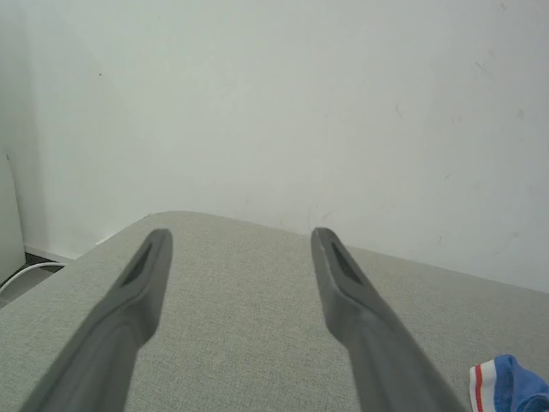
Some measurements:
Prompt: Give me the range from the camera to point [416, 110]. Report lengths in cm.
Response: 63

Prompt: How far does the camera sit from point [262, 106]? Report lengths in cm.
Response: 68

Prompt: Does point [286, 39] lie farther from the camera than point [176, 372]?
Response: yep

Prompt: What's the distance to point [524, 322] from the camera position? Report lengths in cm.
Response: 42

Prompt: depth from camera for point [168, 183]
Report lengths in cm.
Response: 78

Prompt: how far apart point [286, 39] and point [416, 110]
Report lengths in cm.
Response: 27

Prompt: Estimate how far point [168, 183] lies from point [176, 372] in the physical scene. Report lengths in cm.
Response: 54

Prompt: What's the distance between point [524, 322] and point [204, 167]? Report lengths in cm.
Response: 60

